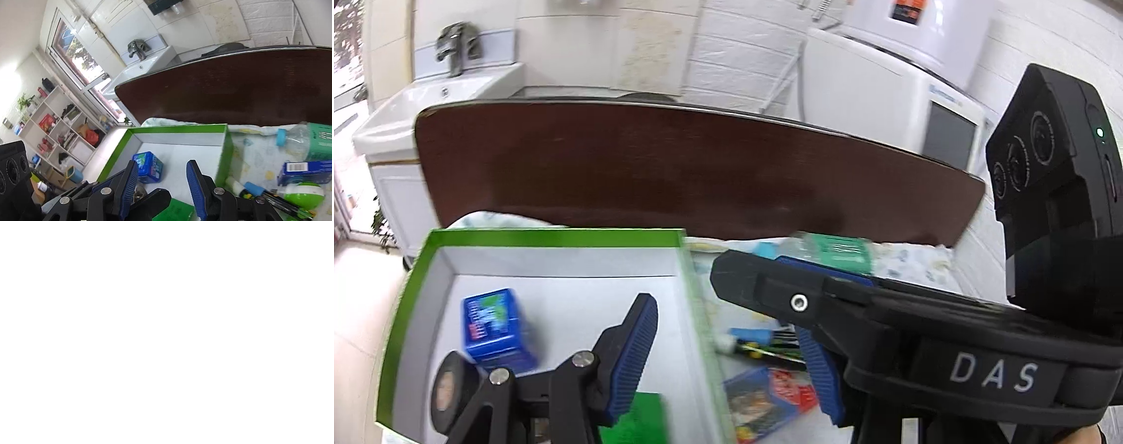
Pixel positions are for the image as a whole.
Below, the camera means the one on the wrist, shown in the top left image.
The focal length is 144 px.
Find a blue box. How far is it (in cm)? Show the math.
Location: (149, 164)
Edge pixels: (144, 152), (154, 183)
Span in pixels = √((154 - 144)² + (183 - 152)²) = 33 px
True span ≈ 7.0 cm
Distance from the camera = focal length × true span / span in pixels = 144 × 7.0 / 33 = 30.5 cm
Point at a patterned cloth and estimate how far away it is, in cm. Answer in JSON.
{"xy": [252, 151], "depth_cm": 22.5}
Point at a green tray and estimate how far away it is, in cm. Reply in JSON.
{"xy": [177, 128], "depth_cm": 29.3}
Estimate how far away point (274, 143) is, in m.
0.20
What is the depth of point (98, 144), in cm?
217.6
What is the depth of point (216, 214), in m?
0.06
